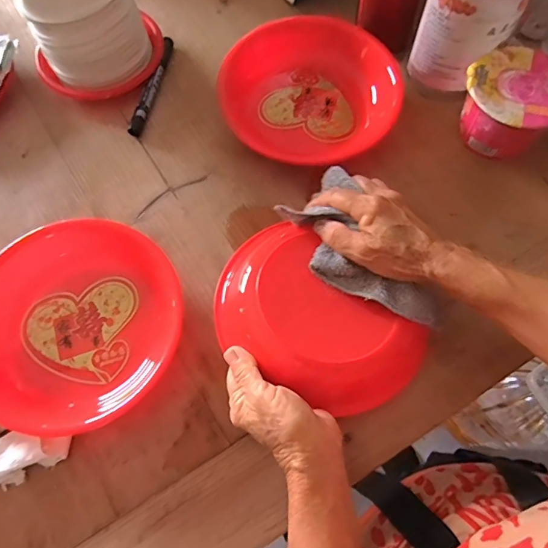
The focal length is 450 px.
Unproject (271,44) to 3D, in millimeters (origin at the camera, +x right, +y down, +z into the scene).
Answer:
(-3, -243, 484)

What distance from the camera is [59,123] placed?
0.517 meters

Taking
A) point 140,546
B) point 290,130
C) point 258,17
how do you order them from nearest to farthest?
point 140,546
point 290,130
point 258,17

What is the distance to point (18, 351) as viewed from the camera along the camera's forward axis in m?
0.410

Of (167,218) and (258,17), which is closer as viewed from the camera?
(167,218)

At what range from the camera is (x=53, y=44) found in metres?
0.466

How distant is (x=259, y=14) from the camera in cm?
56.1

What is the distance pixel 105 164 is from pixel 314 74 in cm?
25.6

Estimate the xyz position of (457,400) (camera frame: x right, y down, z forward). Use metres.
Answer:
(0.163, 0.112, 0.398)

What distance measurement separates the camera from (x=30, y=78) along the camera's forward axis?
538mm

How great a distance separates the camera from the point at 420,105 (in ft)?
1.657

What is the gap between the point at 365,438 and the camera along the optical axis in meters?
0.391

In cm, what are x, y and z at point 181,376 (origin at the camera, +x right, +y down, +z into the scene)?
(-8.4, 9.3, 41.1)

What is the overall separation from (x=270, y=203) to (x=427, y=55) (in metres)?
0.223

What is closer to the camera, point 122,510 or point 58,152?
point 122,510

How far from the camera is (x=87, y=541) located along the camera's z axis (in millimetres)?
370

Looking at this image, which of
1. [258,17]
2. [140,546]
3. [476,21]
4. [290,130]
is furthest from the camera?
[258,17]

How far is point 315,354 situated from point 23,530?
284mm

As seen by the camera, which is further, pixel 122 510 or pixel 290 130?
pixel 290 130

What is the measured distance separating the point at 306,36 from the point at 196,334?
341mm

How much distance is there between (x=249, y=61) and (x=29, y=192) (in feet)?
0.894

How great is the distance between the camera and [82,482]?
0.386 metres

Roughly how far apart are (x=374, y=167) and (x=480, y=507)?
0.331 m
